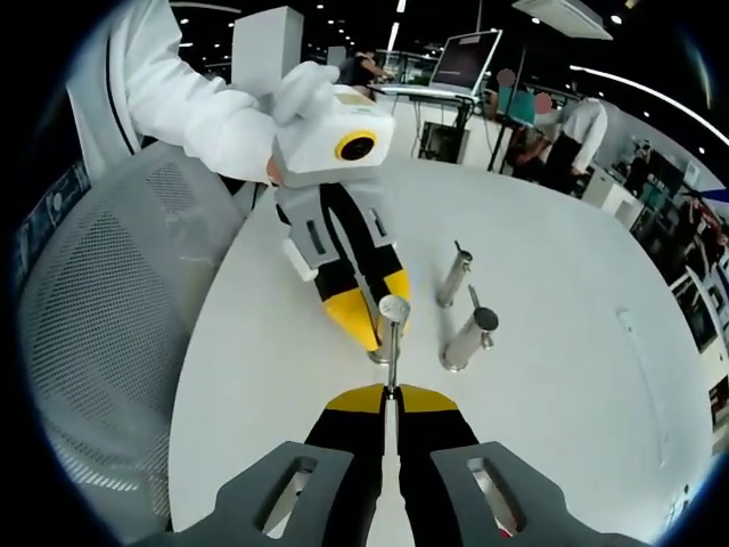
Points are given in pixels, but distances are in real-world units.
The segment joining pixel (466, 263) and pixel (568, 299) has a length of twenty-one centimetres.
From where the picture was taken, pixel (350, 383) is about seventeen centimetres away.
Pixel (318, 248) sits sixteen centimetres from the camera.
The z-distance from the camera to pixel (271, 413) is fifteen centimetres.
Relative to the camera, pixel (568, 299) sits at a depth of twenty-six centimetres.
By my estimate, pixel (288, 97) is ten centimetres from the camera.
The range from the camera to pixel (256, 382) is sixteen centimetres.
